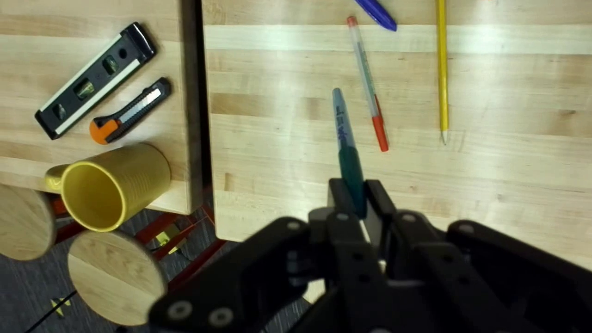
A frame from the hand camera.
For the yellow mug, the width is 3.4 inches.
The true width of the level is 1.7 inches.
